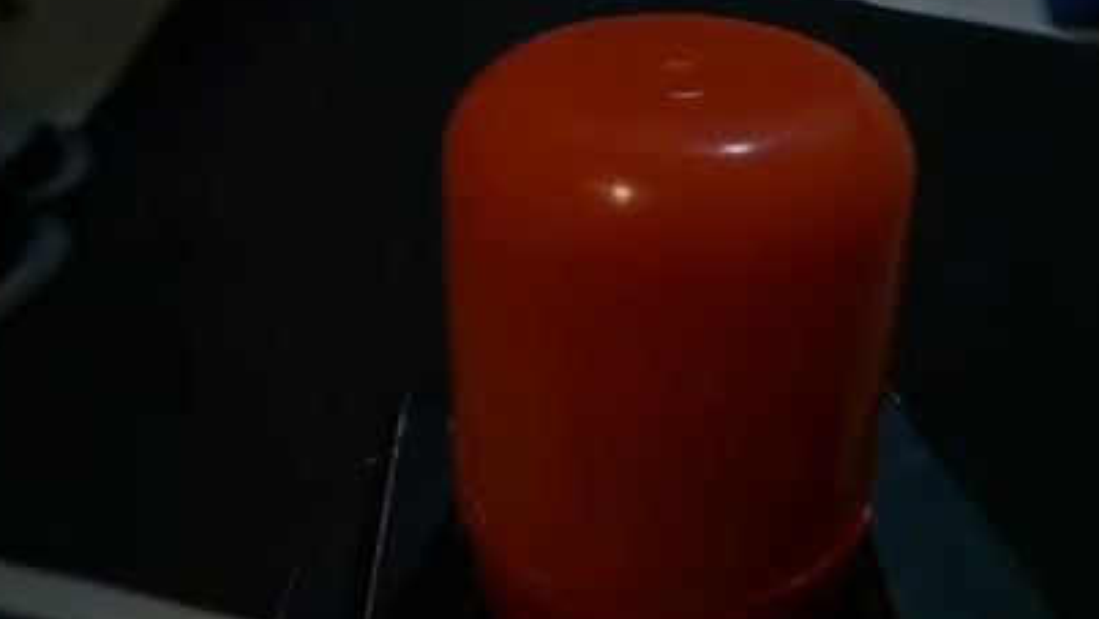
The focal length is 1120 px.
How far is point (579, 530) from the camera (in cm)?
6.1
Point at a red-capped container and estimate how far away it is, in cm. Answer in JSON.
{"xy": [677, 189], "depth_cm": 5.8}
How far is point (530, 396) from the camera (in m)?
0.061
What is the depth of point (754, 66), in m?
0.067
